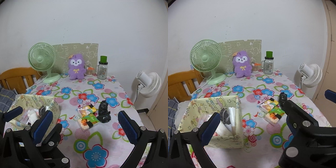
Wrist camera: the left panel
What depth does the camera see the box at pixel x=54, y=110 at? about 27 centimeters
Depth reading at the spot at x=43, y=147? about 6 centimeters
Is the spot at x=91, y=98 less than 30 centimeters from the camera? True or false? false
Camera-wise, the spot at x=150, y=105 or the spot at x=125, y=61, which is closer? the spot at x=125, y=61
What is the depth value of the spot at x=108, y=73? about 75 centimeters
